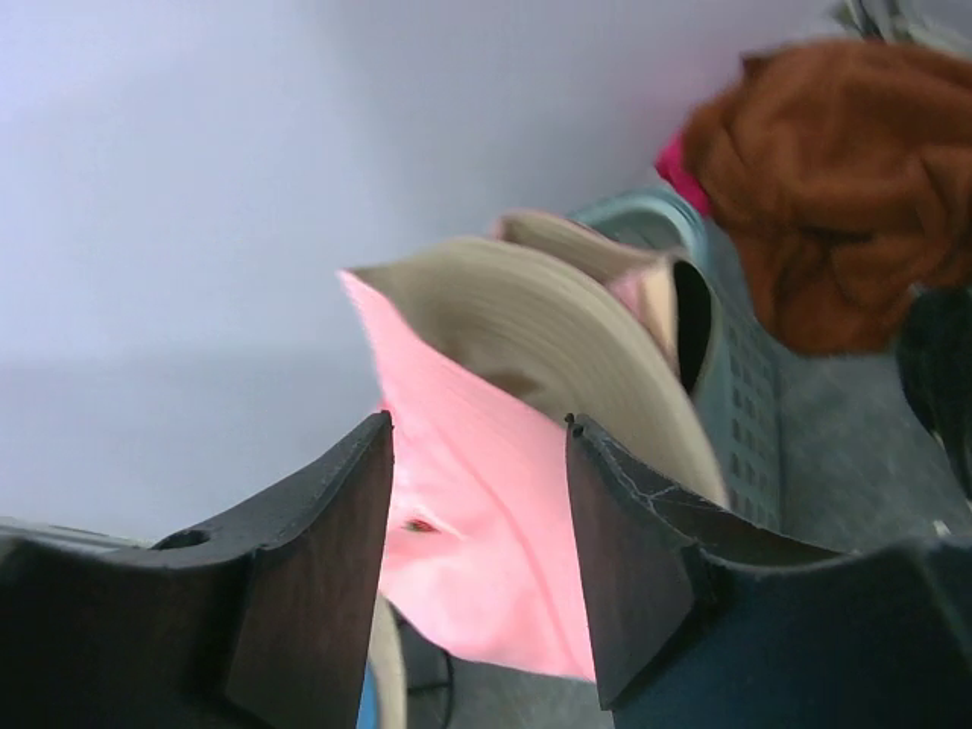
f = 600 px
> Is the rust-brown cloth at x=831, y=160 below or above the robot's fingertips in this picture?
The rust-brown cloth at x=831, y=160 appears above the robot's fingertips in the picture.
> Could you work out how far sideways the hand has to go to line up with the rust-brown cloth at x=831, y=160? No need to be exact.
Best guess: 25 centimeters right.
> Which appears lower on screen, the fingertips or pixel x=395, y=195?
In the image, the fingertips appear lower than pixel x=395, y=195.
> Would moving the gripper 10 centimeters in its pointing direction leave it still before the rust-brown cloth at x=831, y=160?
Yes.
